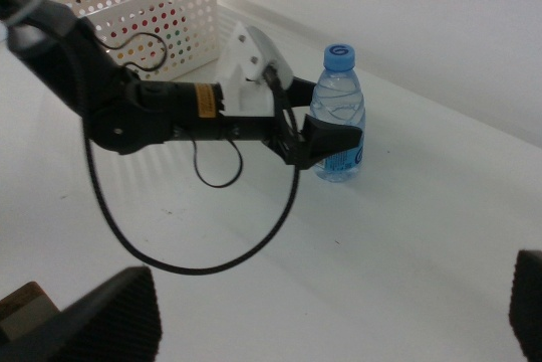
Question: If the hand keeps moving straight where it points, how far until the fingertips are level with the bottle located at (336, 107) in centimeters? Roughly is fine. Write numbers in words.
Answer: Thirty-nine centimetres.

